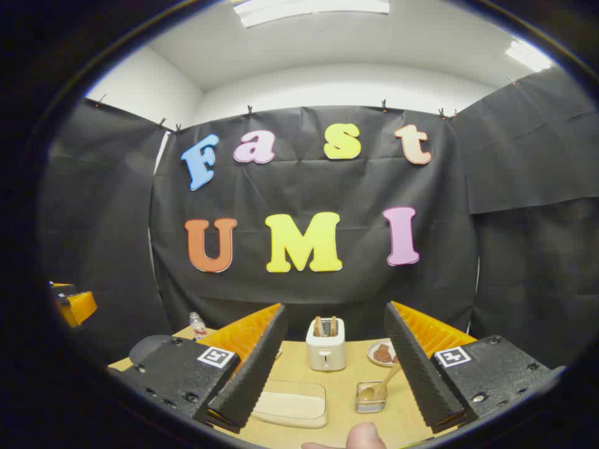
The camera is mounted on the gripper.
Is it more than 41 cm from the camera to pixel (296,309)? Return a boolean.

true

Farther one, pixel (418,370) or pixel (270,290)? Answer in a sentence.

Of pixel (418,370) and pixel (270,290), the camera is farther from pixel (270,290).

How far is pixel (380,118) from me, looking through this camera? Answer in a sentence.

Relative to the camera, pixel (380,118) sits at a depth of 96.4 cm.

